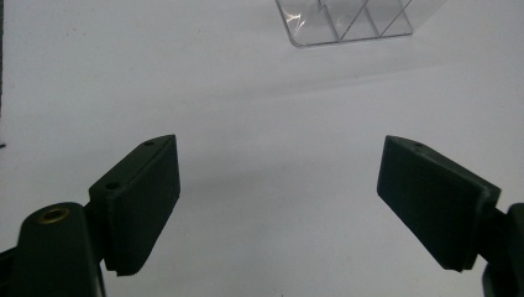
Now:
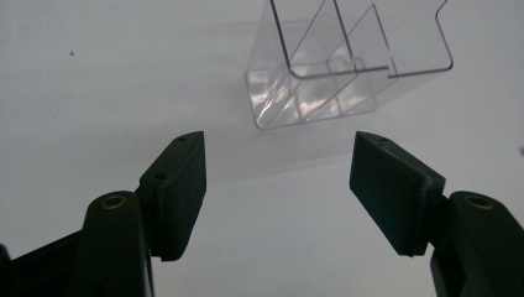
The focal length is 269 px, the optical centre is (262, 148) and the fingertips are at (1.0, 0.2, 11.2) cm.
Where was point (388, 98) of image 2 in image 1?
[421, 18]
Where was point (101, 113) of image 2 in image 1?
[127, 26]
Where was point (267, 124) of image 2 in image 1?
[303, 41]
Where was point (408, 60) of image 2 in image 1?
out of view
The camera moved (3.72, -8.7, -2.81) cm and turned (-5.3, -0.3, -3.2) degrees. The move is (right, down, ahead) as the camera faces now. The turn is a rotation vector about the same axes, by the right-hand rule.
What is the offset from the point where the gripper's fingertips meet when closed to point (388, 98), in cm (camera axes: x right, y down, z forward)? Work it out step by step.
Match in image 1: (421, 18)
Lens distortion: small
With the camera's turn undone = (421, 18) rotated by (5.3, 0.3, 3.2) degrees = (439, -5)
Shift in y = -5 − 98 = -103 px
Pixels from centre = -5 − 148 = -153 px
Depth = (focal length × move down − pixels from centre × move ahead) ÷ shift = (269 × (-8.7) − (-153) × (-2.81)) ÷ (-103) = (-2340.3 − 429.93) ÷ (-103) = -2770.23 ÷ (-103) = 26.9 cm
Right of the camera = (x − centre x) × depth ÷ focal length = (388 − 262) × 26.9 ÷ 269 = 12.6 cm
Down from the camera = (y − centre y) × depth ÷ focal length = (98 − 148) × 26.9 ÷ 269 = -5.0 cm
From the fingertips = (right, down, depth) − fingertips = (12.6, -5.0, 26.9) − (1.0, 0.2, 11.2) = (11.6, -5.2, 15.7) cm
Between the fingers? no
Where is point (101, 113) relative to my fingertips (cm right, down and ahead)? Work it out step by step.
Match in image 1: (127, 26)
Lens distortion: small
With the camera's turn undone = (127, 26) rotated by (5.3, 0.3, 3.2) degrees = (130, -13)
Shift in y = -13 − 113 = -126 px
Pixels from centre = -13 − 148 = -161 px
Depth = (focal length × move down − pixels from centre × move ahead) ÷ shift = (269 × (-8.7) − (-161) × (-2.81)) ÷ (-126) = (-2340.3 − 452.41) ÷ (-126) = -2792.71 ÷ (-126) = 22.2 cm
Right of the camera = (x − centre x) × depth ÷ focal length = (101 − 262) × 22.2 ÷ 269 = -13.3 cm
Down from the camera = (y − centre y) × depth ÷ focal length = (113 − 148) × 22.2 ÷ 269 = -2.9 cm
From the fingertips = (right, down, depth) − fingertips = (-13.3, -2.9, 22.2) − (1.0, 0.2, 11.2) = (-14.3, -3.1, 11.0) cm
Between the fingers? no
